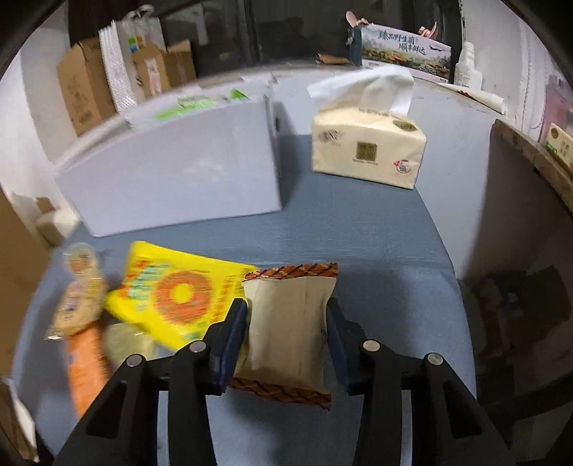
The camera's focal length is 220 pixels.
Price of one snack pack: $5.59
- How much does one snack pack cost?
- $5.59
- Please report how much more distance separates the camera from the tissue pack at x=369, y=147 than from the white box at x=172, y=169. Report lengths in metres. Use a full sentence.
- The tissue pack at x=369, y=147 sits deeper in the scene than the white box at x=172, y=169, by 0.037 m.
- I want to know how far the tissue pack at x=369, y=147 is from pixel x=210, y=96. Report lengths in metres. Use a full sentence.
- Between the tissue pack at x=369, y=147 and pixel x=210, y=96, the distance is 0.259 m.
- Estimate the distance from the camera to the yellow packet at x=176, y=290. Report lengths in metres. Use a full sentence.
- The distance between the lens and the yellow packet at x=176, y=290 is 0.152 m.
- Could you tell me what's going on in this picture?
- A black gripper is around a beige packet with brown patterned ends above a dark grey-blue table, with other packets, a white bin and a tissue box nearby.
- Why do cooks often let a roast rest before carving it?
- Resting helps the meat hold on to its juices when it is cut.
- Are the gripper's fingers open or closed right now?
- The fingers are open, spread to either side of a packet.
